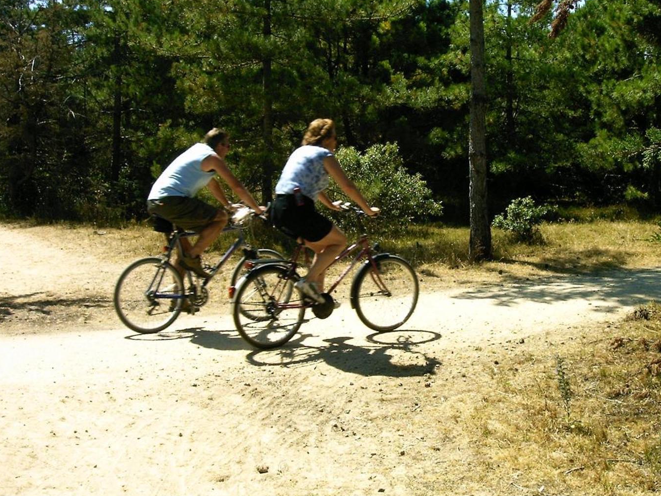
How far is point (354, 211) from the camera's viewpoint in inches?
327

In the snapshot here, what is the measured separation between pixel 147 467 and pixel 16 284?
7.53m

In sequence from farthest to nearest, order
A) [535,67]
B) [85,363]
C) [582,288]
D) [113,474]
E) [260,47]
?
1. [535,67]
2. [260,47]
3. [582,288]
4. [85,363]
5. [113,474]

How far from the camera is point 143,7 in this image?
20.1 meters

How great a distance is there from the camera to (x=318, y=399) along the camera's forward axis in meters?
6.24

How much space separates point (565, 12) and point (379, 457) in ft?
11.1

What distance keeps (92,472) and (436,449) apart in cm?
218

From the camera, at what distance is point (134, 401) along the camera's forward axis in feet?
20.4

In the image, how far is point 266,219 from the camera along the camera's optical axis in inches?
298

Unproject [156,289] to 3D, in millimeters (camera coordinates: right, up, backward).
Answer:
(-1741, -410, -8099)

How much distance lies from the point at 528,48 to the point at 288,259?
1450 centimetres

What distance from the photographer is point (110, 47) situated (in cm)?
2248

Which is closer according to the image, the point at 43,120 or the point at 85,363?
the point at 85,363

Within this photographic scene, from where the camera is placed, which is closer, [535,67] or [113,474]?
[113,474]

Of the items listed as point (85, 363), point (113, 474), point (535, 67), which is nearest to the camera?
point (113, 474)

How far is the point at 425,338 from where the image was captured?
7766 millimetres

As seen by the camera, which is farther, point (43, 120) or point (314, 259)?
point (43, 120)

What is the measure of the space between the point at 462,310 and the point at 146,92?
1486 cm

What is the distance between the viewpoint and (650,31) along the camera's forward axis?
330 inches

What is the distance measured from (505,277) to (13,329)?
21.5 ft

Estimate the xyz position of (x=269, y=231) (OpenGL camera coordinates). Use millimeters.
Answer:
(-1215, 333, -15955)

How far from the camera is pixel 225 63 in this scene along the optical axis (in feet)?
51.1

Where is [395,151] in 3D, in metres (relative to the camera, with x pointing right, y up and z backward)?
(1.23, 1.82, -15.03)
